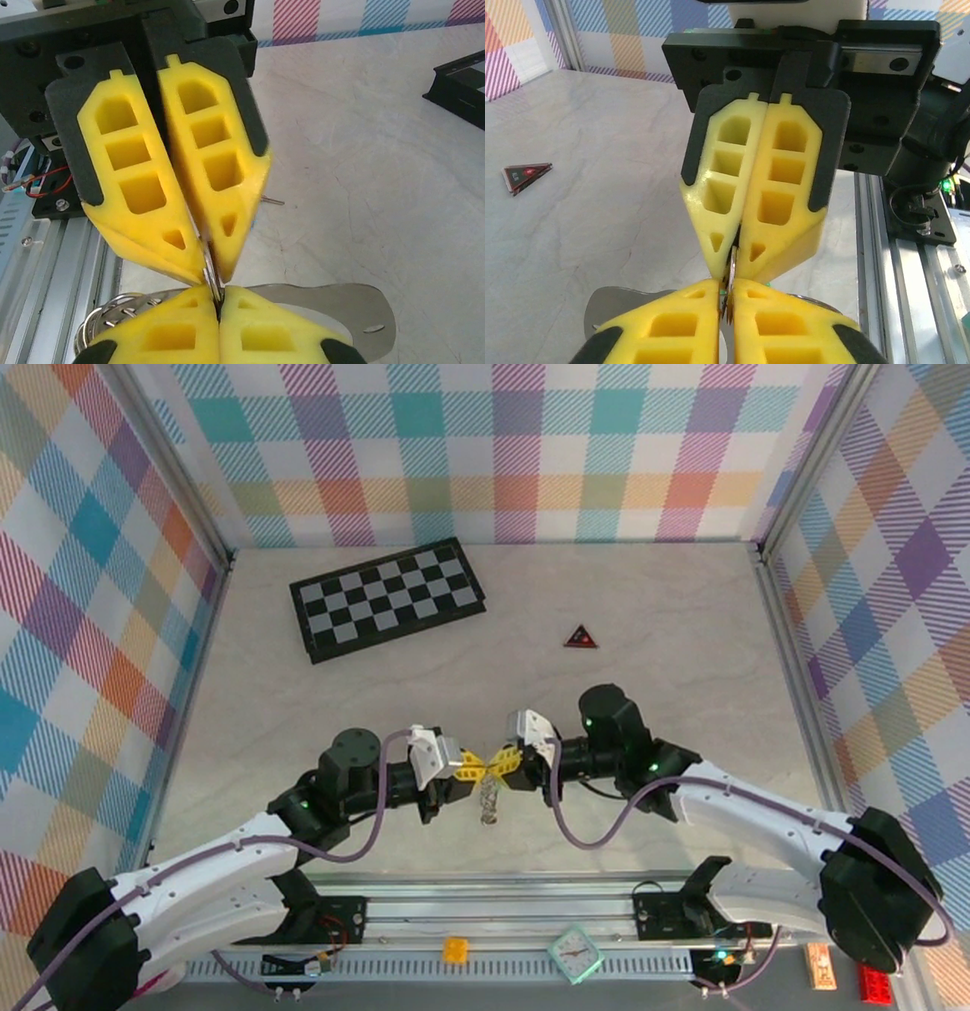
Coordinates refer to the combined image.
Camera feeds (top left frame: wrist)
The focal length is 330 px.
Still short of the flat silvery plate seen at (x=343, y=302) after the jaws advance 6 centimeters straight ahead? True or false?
true
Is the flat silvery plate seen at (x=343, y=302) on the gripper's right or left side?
right
